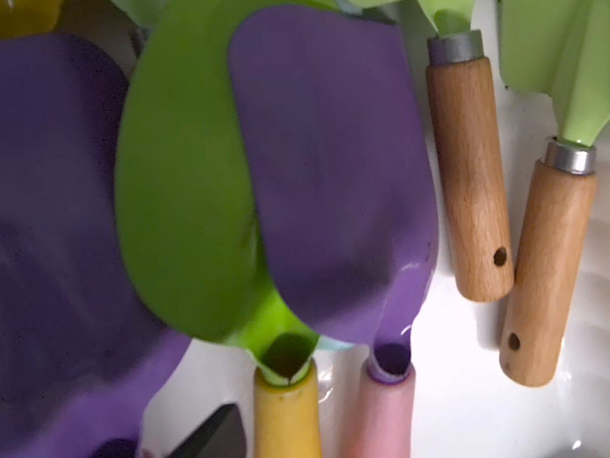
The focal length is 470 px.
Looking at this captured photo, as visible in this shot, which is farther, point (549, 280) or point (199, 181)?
point (549, 280)

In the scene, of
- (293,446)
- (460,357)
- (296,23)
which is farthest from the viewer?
(460,357)

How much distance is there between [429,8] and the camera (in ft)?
0.43

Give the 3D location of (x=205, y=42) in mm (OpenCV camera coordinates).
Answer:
(-22, -42, 118)

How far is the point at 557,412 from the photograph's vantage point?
7.51 inches

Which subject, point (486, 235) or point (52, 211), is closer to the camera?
point (52, 211)

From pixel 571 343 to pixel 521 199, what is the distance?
0.06m

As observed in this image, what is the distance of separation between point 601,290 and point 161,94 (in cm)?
15.9

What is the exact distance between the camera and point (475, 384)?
0.607 feet

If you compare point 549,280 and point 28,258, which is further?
point 549,280

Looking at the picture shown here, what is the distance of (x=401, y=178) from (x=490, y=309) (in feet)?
0.26

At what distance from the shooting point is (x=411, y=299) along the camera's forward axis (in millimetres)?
141

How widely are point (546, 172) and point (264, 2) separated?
98 mm

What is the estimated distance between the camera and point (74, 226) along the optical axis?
126 millimetres

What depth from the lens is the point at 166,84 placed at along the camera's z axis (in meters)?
0.12

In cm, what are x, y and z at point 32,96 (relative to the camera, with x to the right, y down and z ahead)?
(-5.7, -2.9, 12.3)

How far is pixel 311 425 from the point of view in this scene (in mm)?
144

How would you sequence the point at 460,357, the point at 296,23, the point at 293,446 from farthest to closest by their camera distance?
the point at 460,357 → the point at 293,446 → the point at 296,23

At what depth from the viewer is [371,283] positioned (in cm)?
12.7

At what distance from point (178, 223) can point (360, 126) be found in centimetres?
4.8

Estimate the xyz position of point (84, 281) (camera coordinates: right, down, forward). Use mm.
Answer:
(-46, 10, 128)

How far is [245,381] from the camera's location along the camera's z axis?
0.586 feet
